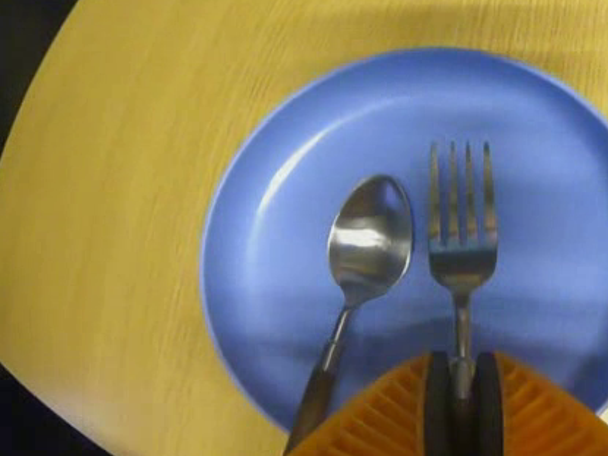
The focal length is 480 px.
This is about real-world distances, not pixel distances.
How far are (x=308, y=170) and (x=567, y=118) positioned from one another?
128mm

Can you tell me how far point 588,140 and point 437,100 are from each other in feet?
0.248

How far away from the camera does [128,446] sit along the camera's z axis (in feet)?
0.953

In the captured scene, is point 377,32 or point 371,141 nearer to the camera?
point 371,141

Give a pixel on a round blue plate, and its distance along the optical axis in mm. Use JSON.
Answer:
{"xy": [545, 142], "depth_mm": 188}

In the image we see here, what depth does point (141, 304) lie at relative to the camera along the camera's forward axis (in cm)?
29.7

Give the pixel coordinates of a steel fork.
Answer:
(462, 238)

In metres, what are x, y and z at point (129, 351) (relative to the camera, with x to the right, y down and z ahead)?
(-0.121, 0.093, 0.297)

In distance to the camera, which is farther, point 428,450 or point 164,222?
point 164,222

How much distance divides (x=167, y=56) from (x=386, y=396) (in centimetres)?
31.7

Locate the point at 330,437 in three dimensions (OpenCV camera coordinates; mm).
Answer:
(2, 56, 104)

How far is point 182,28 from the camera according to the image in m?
0.338

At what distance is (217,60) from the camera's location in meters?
0.309

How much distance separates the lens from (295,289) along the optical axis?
0.768ft

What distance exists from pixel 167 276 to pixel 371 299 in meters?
0.136

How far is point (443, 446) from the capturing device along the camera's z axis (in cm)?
9.3

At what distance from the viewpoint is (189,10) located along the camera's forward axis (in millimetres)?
340

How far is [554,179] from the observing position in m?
0.185
